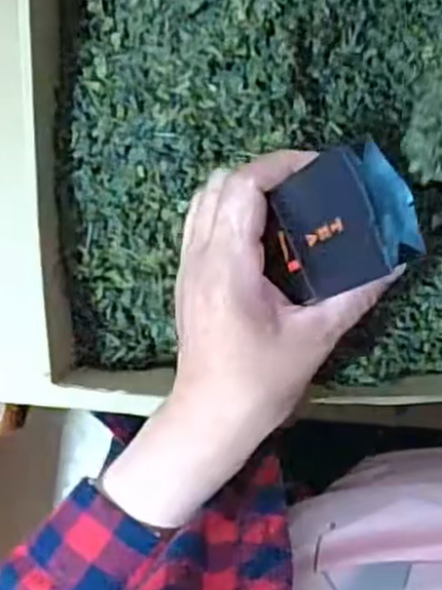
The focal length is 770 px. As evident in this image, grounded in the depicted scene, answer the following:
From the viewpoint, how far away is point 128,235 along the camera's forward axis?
0.418 meters

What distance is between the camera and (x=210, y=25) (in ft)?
1.264

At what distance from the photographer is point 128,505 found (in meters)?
0.358

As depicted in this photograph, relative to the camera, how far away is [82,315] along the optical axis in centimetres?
44.3

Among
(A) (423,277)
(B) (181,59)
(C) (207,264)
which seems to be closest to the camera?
(C) (207,264)

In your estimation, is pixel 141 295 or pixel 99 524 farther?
pixel 141 295

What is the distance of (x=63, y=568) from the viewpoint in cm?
35.4

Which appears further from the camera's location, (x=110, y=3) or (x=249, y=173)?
(x=110, y=3)

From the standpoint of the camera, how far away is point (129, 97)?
0.406 meters

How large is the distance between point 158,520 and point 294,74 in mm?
229

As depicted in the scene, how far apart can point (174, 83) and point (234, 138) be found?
0.040 metres

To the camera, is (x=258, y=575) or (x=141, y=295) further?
(x=141, y=295)

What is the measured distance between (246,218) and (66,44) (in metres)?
0.172

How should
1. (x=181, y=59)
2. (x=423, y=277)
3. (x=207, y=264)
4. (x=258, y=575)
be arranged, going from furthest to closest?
(x=423, y=277) > (x=181, y=59) > (x=207, y=264) > (x=258, y=575)

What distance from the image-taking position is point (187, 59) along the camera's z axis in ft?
1.282

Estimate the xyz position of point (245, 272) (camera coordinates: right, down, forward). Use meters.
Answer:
(0.011, -0.010, 0.337)

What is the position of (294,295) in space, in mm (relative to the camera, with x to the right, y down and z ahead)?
(34, 0, 353)

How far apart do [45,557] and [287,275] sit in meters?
0.171

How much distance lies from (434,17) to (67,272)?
24.1 centimetres

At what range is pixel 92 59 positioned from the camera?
0.425 m

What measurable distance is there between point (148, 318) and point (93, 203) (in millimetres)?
71

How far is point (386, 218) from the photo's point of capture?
30.8 cm

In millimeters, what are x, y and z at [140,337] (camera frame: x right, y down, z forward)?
(-45, 25, 448)
